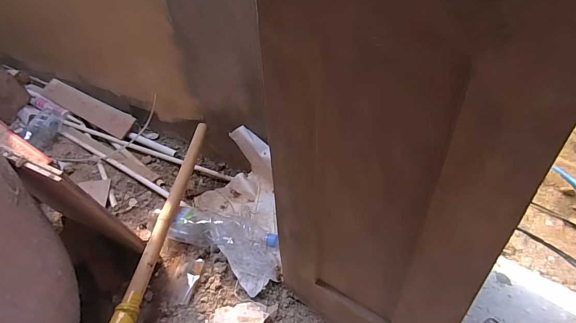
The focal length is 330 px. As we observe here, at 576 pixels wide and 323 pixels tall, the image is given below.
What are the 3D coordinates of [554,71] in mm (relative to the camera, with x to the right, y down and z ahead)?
(220, -75, 271)

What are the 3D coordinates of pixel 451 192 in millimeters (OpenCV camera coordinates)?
(197, 37, 396)

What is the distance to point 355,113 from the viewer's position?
1.421 ft

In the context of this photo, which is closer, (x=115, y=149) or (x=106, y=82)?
(x=115, y=149)

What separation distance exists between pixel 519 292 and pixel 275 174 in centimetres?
72.5

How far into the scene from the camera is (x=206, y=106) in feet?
3.36

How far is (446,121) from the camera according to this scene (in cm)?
35.8

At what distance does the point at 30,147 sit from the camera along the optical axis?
102.0 cm

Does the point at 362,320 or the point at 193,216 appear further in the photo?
the point at 193,216

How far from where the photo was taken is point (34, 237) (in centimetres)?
51.4

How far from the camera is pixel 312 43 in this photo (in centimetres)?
40.5

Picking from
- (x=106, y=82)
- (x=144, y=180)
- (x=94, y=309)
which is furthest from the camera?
(x=106, y=82)

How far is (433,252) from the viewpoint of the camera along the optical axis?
0.47 m

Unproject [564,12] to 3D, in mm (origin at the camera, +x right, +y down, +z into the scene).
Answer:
(211, -114, 251)

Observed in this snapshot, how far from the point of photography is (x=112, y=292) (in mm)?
757

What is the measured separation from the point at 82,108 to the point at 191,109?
1.934 feet

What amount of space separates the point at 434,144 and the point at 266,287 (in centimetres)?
56.3

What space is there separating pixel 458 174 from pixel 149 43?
3.233 feet

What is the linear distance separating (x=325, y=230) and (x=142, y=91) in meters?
0.91

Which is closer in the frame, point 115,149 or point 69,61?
point 115,149

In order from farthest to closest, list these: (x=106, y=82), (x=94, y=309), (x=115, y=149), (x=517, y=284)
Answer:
(x=106, y=82) → (x=115, y=149) → (x=517, y=284) → (x=94, y=309)

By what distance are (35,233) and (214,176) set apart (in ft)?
1.88

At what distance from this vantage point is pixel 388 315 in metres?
0.63
